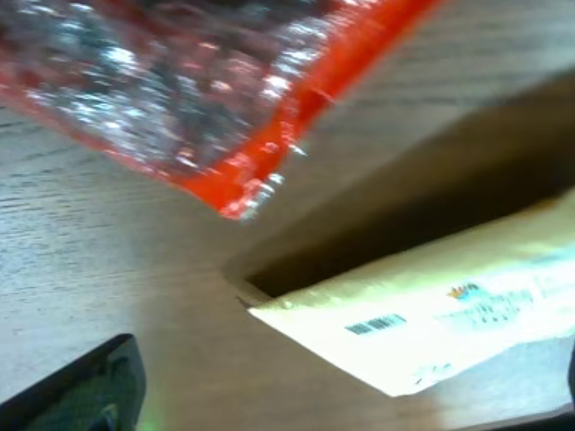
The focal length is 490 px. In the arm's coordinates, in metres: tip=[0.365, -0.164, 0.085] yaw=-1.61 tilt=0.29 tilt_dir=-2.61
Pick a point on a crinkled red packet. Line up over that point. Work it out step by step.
Crinkled red packet: at (86, 44)
Spot straight below the gripper: (314, 110)
Error right in the picture ≈ -0.051 m
Error up in the picture ≈ 0.041 m
Picture right, in the arm's axes = (cos(yaw), sin(yaw)) = (cos(-1.61), sin(-1.61)) = (-0.039, -0.999)
Picture up, in the arm's axes = (-sin(yaw), cos(yaw)) = (0.999, -0.039)
Move = error right × picture right + error up × picture up = -0.051 × (-0.039, -0.999) + 0.041 × (0.999, -0.039) = (0.043, 0.049) m
Goal = tip + move = (0.365, -0.164) + (0.043, 0.049) = (0.408, -0.115) m
Distance to move = √(0.043² + 0.049²) = 0.065 m
Lined up before moving (within 0.02 m)? 0.065 ≥ 0.02, so no
